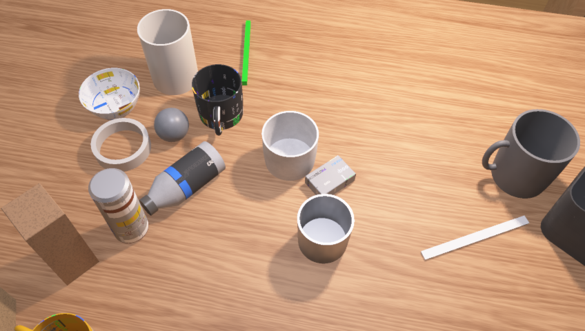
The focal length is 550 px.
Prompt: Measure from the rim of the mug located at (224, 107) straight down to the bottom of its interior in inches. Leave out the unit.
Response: 2.9

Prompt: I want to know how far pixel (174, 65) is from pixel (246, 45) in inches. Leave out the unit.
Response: 6.7

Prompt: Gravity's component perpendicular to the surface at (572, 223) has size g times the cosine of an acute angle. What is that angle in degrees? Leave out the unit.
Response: 90

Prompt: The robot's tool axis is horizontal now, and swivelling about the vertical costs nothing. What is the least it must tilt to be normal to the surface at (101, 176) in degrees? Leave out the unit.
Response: 89

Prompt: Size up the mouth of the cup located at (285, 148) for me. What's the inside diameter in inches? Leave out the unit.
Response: 3.2

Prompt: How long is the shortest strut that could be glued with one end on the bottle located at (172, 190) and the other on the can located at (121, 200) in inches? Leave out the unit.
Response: 0.2

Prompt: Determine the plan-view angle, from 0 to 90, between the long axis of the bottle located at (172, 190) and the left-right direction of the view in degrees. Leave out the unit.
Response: 45

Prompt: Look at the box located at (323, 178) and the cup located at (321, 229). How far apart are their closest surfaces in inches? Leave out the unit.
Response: 1.1

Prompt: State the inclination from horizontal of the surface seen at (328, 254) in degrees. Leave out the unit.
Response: 88

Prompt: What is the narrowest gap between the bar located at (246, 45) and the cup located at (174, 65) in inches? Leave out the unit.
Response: 3.2

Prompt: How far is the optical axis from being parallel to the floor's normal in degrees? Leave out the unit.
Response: 33

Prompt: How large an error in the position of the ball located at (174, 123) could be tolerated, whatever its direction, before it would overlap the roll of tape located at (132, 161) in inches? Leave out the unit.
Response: 0.5

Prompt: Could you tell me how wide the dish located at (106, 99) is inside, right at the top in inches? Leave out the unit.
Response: 3.9

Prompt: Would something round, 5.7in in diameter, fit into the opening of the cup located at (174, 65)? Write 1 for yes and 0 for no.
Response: 0

